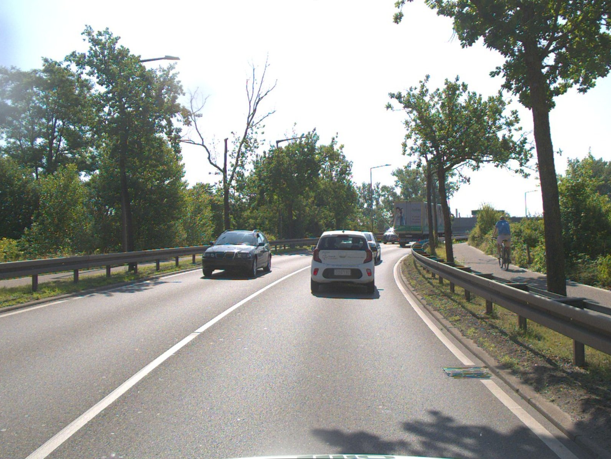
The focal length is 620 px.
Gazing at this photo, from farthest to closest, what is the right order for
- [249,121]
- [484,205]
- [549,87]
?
[484,205], [249,121], [549,87]

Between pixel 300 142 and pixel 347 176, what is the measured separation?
81.2 ft

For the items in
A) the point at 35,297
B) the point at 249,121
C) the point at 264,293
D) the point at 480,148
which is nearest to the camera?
the point at 35,297

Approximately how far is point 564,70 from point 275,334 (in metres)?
6.08

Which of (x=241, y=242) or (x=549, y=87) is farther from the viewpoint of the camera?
(x=241, y=242)

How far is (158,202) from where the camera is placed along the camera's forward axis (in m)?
34.6

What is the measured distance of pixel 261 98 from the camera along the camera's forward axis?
3292 centimetres

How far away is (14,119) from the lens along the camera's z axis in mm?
43337

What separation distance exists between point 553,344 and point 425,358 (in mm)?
1574

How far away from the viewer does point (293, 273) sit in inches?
842

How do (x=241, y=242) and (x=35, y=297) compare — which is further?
(x=241, y=242)

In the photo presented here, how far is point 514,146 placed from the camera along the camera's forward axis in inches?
791

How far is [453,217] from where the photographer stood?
65.9 feet

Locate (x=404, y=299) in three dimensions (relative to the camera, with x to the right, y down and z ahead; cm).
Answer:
(218, 147, 1352)

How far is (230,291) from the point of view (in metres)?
15.2

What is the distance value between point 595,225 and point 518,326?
1023cm

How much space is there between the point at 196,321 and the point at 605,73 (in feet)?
24.7

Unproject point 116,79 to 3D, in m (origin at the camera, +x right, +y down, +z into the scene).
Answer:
(-6.37, -4.81, 20.86)

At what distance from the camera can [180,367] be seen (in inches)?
269

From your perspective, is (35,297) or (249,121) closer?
(35,297)

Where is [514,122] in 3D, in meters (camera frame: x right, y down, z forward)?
(7.08, -3.45, 20.73)

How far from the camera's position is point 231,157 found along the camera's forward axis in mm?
32270

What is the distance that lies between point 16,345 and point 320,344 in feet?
12.8
